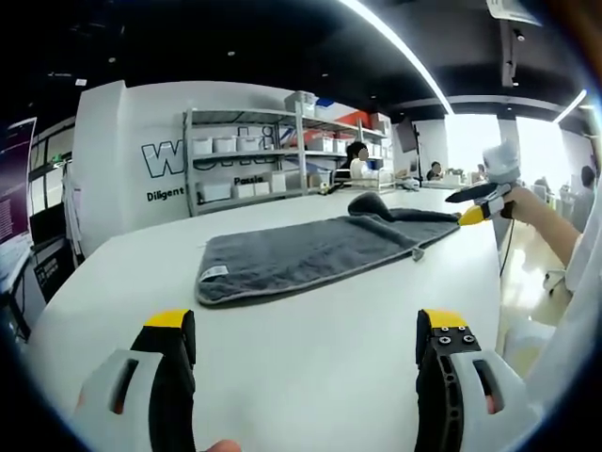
Between the white counter at pixel (310,377) and the spot at (145,178), what's closest to the camera?
a: the spot at (145,178)
b: the white counter at pixel (310,377)
b
how far the white counter at pixel (310,377) from the spot at (290,160)
a: 1.958 metres
b: 3.341 metres
c: 5.703 metres
b
Compared with the spot at (202,337), is the spot at (290,160) farther from the camera?
a: No
b: Yes
b
What's the range from the camera to the spot at (219,239)?
a: 0.126 metres
b: 0.948 metres
c: 0.247 metres
d: 0.484 metres
d
